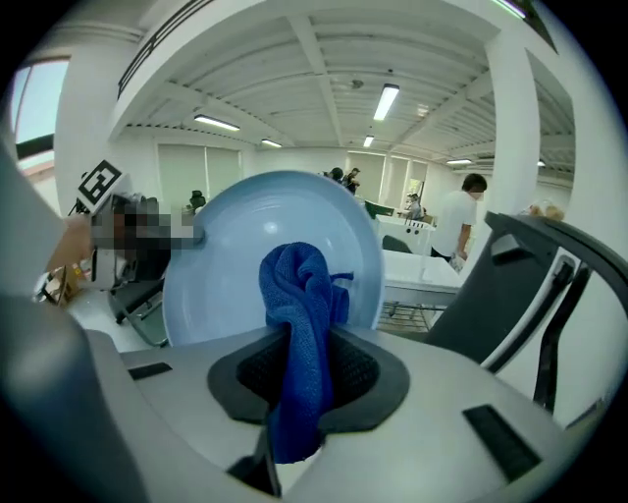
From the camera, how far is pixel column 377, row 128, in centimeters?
I'd say 310.0cm.
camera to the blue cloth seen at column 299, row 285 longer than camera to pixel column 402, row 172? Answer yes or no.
no
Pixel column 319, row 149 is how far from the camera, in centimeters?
About 472.1cm from the camera.
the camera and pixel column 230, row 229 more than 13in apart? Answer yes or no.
no
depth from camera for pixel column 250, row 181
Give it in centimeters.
Estimated at 18.0cm.
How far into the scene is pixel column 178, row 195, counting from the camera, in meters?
Roughly 3.144m from the viewpoint.
